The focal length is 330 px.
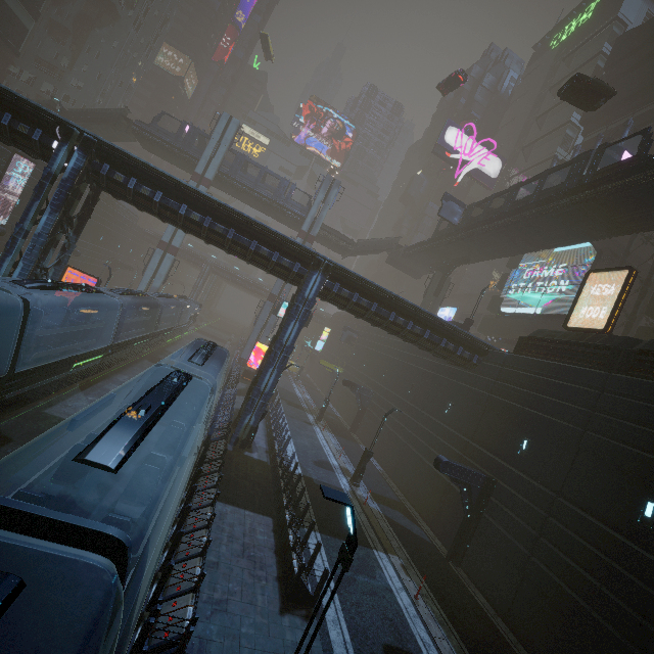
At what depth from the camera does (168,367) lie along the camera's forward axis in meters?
11.3

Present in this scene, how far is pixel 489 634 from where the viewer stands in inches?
515

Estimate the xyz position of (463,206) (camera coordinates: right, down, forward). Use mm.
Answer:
(14419, -12691, 34562)

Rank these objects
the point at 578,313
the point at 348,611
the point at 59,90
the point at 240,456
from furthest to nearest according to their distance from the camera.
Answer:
the point at 59,90 → the point at 578,313 → the point at 240,456 → the point at 348,611

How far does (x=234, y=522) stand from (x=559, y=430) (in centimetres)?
1514

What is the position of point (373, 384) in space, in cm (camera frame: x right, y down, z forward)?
(509, 632, 3578)

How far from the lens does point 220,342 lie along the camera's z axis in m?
60.0

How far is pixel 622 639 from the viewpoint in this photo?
35.5 ft

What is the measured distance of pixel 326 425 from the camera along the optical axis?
32812 mm

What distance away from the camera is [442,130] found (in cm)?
5797

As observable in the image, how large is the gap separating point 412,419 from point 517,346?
33.0ft

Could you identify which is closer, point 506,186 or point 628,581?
point 628,581

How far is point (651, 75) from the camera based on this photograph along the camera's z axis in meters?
33.5

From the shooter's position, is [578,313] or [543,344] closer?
[543,344]

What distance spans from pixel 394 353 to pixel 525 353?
15.4 m

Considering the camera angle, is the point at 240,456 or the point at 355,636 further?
the point at 240,456

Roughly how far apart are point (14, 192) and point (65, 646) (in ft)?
136

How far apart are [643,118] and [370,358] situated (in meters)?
37.5

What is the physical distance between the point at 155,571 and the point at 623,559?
1557 centimetres

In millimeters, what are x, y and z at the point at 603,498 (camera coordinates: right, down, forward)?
(11042, 6837, 13062)

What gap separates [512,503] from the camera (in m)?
16.1

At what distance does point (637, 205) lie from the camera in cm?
1984

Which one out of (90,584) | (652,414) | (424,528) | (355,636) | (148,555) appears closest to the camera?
(90,584)
